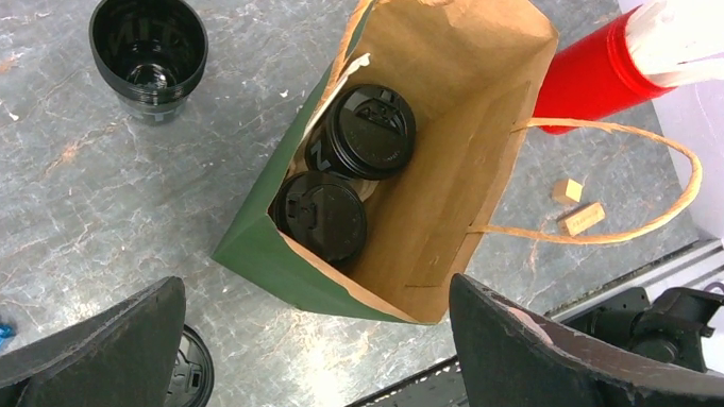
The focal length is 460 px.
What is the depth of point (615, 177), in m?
0.679
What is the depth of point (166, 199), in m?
0.464
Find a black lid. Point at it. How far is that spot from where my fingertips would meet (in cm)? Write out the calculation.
Where the fingertips would meet: pixel (314, 286), depth: about 14.9 cm
Black lid: pixel (374, 126), depth: about 41.6 cm
Forward = object depth - fingertip depth = 41.6 - 14.9 = 26.7 cm
Right of the fingertips: about 5.1 cm
Down from the fingertips: about -11.1 cm
Distance = sqrt(forward^2 + right^2 + down^2) = sqrt(26.7^2 + 5.1^2 + (-11.1)^2) = 29.4 cm
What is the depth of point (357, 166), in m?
0.413
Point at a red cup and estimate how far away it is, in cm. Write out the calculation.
Pixel: (593, 86)
Edges: (575, 44), (608, 114)
Size in pixels = sqrt((608 - 575)^2 + (114 - 44)^2) = 77 px
Real size: about 9.6 cm
Distance from the camera = focal length * real size / size in pixels = 460 * 9.6 / 77 = 57.4 cm
